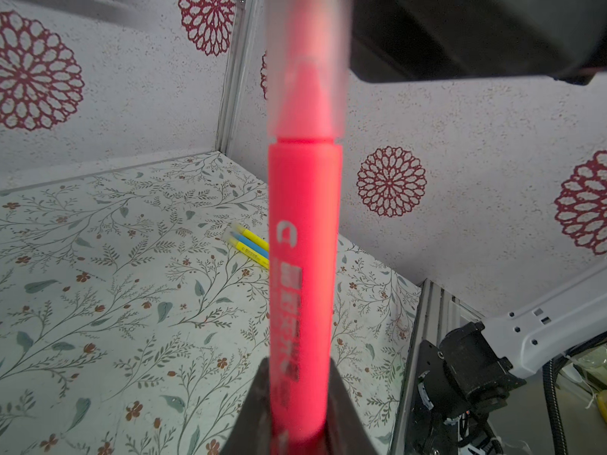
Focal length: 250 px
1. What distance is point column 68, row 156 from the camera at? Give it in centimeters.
About 52.1 centimeters.
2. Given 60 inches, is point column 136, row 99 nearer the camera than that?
Yep.
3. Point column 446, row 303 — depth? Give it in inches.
About 24.7 inches.
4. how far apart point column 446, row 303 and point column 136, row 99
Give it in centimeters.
About 85.9 centimeters.
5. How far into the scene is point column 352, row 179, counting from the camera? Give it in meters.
About 0.695 meters.
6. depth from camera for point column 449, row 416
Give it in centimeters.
About 38.9 centimeters.
